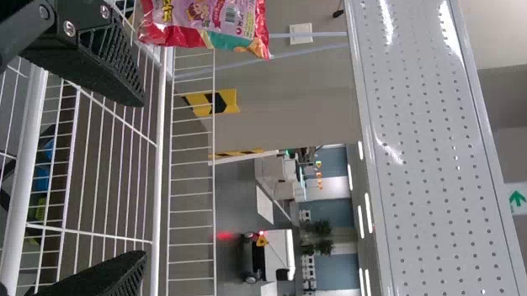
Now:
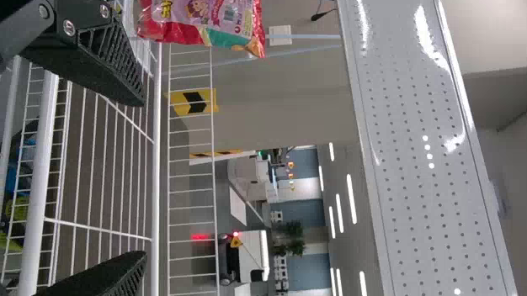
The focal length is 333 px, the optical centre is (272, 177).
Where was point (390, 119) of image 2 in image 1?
[424, 118]
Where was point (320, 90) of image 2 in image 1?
[349, 88]
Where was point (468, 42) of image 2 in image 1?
[509, 33]
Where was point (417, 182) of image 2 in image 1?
[454, 184]
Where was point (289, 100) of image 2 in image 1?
[317, 98]
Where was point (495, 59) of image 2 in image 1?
out of view
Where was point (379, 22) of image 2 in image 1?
[412, 15]
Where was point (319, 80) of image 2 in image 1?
[348, 77]
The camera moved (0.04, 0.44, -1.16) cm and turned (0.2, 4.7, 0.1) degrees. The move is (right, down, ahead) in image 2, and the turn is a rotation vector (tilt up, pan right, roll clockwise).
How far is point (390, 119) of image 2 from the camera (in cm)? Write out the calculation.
Match in image 1: (424, 118)
Lens distortion: small
With the camera's turn undone = (424, 118) rotated by (-0.2, -4.7, -0.1) degrees = (392, 121)
Shift in x = 392 - 390 = 2 px, too small to triangulate
Depth by eye ≈ 55.9 cm
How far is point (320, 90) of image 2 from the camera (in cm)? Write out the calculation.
Match in image 1: (349, 88)
Lens distortion: small
With the camera's turn undone = (349, 88) rotated by (-0.2, -4.7, -0.1) degrees = (320, 90)
Shift in x = 320 - 320 = 0 px, too small to triangulate
Depth by eye ≈ 169.5 cm
